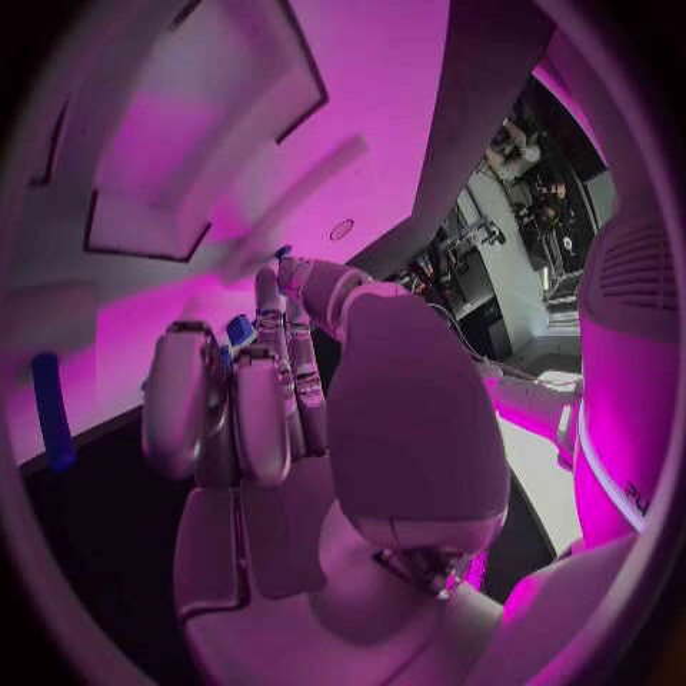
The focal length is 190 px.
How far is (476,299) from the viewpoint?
1.21m

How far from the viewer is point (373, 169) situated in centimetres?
10.4

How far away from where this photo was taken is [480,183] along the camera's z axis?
1.83 meters

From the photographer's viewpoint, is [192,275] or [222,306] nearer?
[192,275]

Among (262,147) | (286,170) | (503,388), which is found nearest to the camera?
(262,147)

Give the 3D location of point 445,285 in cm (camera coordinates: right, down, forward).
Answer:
(34.2, -14.5, 55.3)

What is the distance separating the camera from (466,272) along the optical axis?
1208 millimetres

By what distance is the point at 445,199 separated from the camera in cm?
23.7

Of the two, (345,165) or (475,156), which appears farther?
(475,156)

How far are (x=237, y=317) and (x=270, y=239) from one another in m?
0.09

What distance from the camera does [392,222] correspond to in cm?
21.1

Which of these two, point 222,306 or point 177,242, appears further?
point 222,306

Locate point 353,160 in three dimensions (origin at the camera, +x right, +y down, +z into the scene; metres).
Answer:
(0.008, -0.078, 0.086)

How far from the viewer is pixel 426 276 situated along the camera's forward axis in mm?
592

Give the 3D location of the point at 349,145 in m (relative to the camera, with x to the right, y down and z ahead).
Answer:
(0.005, -0.080, 0.078)

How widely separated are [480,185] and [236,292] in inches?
121.40

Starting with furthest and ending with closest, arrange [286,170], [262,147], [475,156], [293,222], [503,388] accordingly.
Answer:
[503,388] > [475,156] > [293,222] > [286,170] > [262,147]

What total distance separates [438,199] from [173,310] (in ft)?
1.03

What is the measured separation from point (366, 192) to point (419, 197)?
0.360 feet

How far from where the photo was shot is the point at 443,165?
0.469 ft

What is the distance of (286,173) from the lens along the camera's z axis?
7.5cm

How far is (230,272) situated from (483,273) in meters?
1.62
